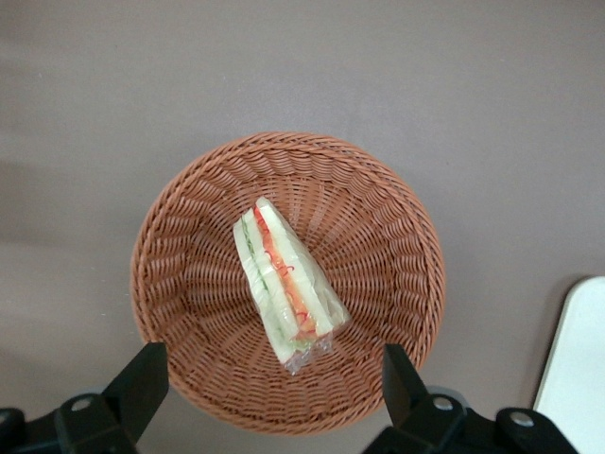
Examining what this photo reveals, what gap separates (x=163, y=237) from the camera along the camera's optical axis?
1.128ft

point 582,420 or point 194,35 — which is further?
point 582,420

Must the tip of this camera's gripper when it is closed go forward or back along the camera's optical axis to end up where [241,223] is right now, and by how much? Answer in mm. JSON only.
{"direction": "forward", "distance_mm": 184}

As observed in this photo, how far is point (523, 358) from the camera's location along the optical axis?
0.406 meters

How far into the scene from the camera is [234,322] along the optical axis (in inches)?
15.23

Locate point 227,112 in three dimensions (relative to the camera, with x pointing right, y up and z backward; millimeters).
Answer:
(-78, 121, -369)

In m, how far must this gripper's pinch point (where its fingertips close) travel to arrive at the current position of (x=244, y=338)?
0.240

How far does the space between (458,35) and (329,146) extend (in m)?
0.180

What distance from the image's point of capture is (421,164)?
375 mm

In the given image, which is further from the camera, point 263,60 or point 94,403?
point 263,60

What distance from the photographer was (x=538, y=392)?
412 mm

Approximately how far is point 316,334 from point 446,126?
0.248 metres

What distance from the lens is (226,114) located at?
369mm

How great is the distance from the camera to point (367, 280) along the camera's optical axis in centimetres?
37.8

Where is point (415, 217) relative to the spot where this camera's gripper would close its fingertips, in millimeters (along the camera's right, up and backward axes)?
(110, 66, -160)

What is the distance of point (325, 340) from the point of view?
0.276m

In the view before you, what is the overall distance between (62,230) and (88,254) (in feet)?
0.120

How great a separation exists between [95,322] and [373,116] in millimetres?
371

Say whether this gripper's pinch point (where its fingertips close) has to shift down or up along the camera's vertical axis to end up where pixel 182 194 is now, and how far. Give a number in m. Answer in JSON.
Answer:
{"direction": "up", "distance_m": 0.086}

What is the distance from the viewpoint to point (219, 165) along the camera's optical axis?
1.068 ft

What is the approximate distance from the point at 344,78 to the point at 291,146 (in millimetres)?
105

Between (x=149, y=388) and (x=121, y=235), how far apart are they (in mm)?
296

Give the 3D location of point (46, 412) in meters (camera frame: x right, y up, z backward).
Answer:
(-0.296, -0.207, -0.418)

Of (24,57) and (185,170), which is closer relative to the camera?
(185,170)

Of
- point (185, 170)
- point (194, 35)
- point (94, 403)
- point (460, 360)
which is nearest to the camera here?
point (94, 403)

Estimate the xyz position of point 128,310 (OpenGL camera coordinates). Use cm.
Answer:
(-19.4, -8.6, -40.0)

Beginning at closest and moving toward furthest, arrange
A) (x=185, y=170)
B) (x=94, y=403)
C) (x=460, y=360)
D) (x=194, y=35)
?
(x=94, y=403)
(x=185, y=170)
(x=194, y=35)
(x=460, y=360)
